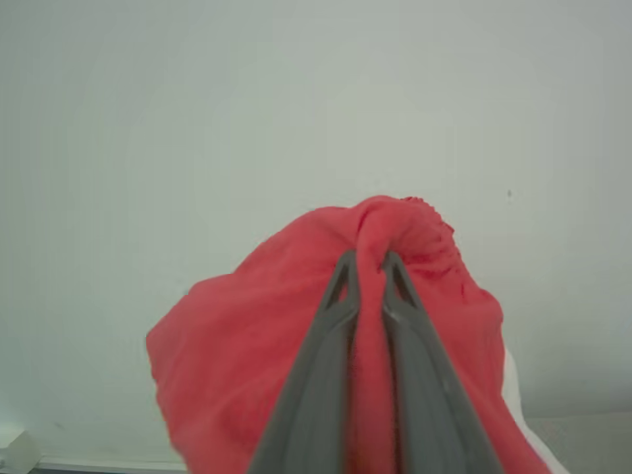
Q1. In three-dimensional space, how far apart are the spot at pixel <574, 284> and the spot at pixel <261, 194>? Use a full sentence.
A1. The estimated distance from the spot at pixel <261, 194> to the spot at pixel <574, 284> is 18.3 inches.

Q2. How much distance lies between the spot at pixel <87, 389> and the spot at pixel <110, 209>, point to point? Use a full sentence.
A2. The spot at pixel <110, 209> lies at a distance from the spot at pixel <87, 389> of about 14.1 inches.

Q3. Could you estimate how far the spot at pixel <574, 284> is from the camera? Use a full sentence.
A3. The camera sees the spot at pixel <574, 284> at a depth of 16.1 inches.

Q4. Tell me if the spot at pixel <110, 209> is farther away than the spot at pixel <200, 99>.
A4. Yes

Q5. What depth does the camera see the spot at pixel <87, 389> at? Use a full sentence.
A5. The spot at pixel <87, 389> has a depth from the camera of 23.8 inches.

